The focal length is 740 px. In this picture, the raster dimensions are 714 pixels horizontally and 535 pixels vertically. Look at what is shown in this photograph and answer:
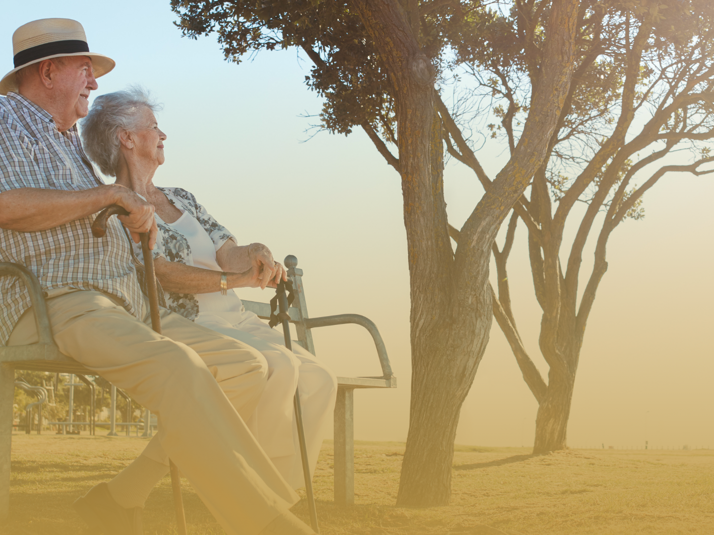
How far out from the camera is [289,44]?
7.43m

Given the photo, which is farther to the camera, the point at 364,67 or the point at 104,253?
the point at 364,67

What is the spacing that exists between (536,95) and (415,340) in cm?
198

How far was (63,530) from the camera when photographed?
2953 mm

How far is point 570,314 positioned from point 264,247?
7.71 metres

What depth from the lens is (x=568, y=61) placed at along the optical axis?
5335 millimetres

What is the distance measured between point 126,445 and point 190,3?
5015 millimetres

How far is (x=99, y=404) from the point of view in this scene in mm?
29459

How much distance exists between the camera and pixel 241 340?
3256 millimetres

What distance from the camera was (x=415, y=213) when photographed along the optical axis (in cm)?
513

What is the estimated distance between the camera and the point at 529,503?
15.6 ft

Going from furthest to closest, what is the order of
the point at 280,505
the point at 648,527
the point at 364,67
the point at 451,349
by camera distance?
1. the point at 364,67
2. the point at 451,349
3. the point at 648,527
4. the point at 280,505

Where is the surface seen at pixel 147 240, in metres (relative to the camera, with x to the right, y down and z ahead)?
(-0.75, -0.09, 2.68)

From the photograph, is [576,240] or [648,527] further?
[576,240]

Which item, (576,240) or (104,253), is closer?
(104,253)

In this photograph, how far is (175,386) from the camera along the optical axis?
7.28 ft

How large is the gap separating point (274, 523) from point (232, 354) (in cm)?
86

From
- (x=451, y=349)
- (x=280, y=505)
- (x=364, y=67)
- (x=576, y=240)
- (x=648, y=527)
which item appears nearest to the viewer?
(x=280, y=505)

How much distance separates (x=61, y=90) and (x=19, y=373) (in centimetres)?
2424

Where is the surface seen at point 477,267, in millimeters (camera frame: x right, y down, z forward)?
(824, -2, 5052)

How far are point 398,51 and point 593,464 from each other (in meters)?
5.30

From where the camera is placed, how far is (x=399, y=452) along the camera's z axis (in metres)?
9.07

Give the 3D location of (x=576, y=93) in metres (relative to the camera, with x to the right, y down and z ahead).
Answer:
(3.18, -2.51, 10.61)
